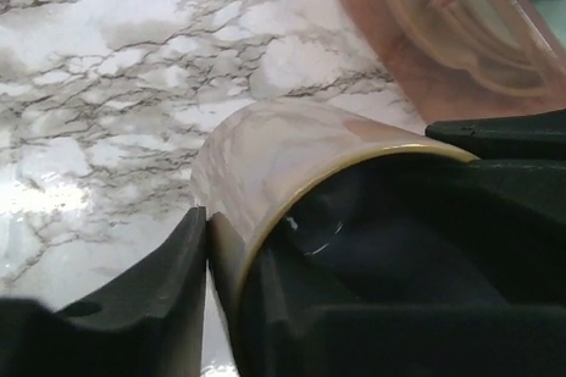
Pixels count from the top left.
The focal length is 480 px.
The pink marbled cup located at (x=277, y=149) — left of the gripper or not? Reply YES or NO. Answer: NO
